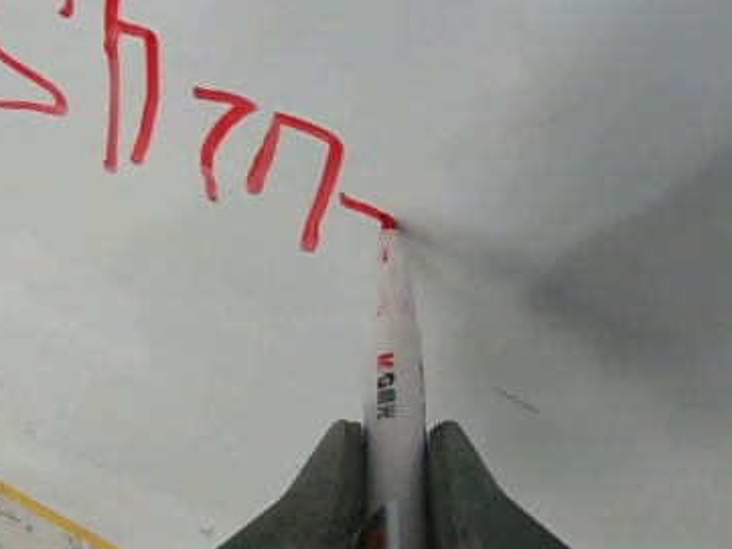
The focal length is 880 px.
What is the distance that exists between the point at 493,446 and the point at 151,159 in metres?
0.105

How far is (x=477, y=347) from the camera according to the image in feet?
0.639

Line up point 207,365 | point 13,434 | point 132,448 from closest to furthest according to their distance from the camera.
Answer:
point 207,365 → point 132,448 → point 13,434

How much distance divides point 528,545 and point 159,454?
0.682 ft

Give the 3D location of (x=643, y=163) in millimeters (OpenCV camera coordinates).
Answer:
(49, -20, 155)

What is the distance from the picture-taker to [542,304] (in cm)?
18.1

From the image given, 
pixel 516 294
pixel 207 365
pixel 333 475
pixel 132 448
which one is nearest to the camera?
pixel 333 475

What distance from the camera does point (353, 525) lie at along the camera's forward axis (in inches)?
4.08

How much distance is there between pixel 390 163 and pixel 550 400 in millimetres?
64

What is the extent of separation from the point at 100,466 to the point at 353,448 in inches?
7.79

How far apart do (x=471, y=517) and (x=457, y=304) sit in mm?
96

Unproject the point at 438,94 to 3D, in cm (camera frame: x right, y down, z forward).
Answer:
(1.4, -3.3, 16.5)

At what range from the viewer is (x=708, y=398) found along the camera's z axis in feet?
0.577

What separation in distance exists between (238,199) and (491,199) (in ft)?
0.196

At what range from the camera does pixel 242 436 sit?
25.2 cm

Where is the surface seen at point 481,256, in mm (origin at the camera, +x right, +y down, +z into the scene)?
(24, -4, 181)

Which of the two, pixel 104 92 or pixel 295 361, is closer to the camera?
pixel 104 92

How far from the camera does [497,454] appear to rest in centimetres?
21.2

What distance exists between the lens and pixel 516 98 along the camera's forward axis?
6.25 inches

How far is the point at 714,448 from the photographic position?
0.182 m

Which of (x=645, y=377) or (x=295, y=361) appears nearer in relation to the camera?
(x=645, y=377)

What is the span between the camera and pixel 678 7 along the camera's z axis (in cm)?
13.8
